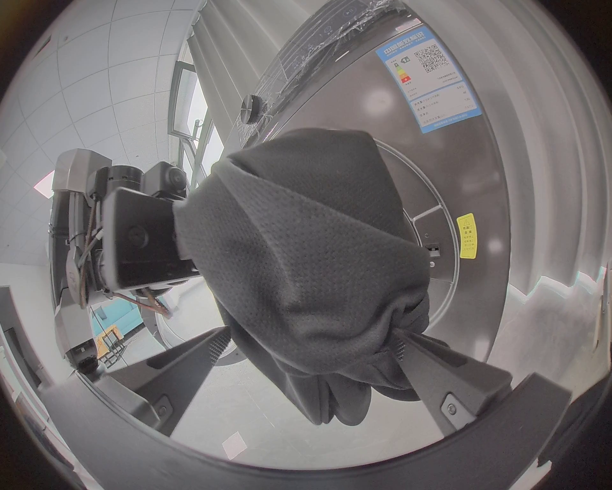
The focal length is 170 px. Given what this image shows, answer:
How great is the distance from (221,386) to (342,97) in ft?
3.58

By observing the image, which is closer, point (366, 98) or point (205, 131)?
point (366, 98)

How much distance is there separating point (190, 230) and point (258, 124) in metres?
0.29

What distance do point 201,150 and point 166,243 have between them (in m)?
2.78

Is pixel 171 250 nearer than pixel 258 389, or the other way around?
pixel 171 250

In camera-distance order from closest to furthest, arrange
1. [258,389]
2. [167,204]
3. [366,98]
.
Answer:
[167,204], [366,98], [258,389]

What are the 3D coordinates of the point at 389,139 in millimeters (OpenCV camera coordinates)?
(92, -118, 154)

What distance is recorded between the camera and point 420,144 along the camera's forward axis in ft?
0.44

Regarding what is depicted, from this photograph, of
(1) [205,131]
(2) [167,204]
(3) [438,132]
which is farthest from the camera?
(1) [205,131]

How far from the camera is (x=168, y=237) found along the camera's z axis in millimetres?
81

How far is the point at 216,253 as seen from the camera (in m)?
0.06

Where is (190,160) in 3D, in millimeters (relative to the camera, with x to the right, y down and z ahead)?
(-1944, -1404, 2232)

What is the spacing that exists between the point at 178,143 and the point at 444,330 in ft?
13.44

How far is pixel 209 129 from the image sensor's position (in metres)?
1.64

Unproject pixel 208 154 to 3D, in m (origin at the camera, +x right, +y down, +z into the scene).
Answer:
(-1.409, -1.297, 1.992)

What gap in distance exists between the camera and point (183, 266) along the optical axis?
0.09m

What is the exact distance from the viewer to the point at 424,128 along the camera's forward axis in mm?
124

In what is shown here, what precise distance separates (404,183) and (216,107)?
145.4cm

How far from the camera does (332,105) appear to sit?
0.562 ft

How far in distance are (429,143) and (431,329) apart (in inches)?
10.88

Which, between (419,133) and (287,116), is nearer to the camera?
(419,133)

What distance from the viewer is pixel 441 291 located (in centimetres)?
19.0

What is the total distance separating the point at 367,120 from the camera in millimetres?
158
